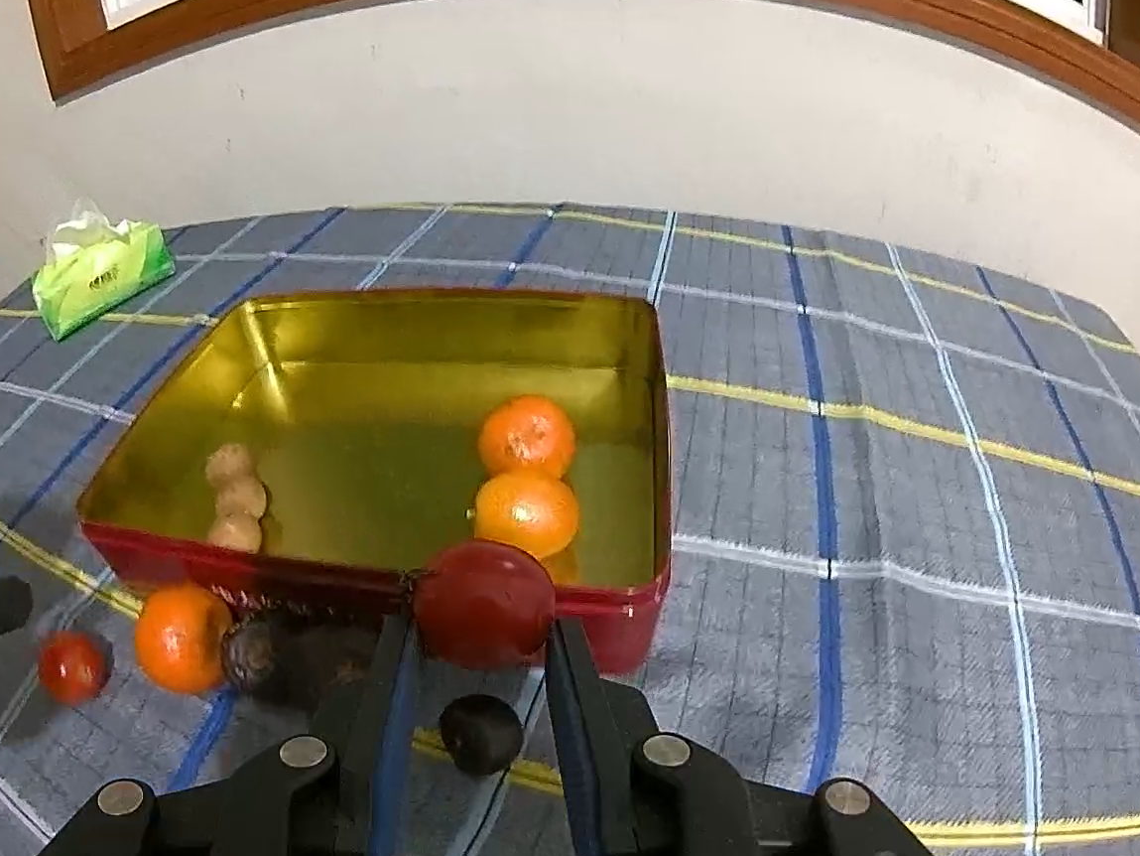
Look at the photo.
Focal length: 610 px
Suppose the red tomato at (73, 671) stays put and the small dark round fruit at (481, 734) is blown toward it. Would the small dark round fruit at (481, 734) drift to the right in the photo?
Answer: no
Seen from the camera, in which direction would pushing the red tomato at (73, 671) sideways first bring it nearer to the dark red fruit at (481, 604): left or right?
Answer: right
Suppose a laser rangefinder on the camera measures both. Which reflection returns sooner, the dark red fruit at (481, 604) or the red tomato at (73, 671)?
Answer: the dark red fruit
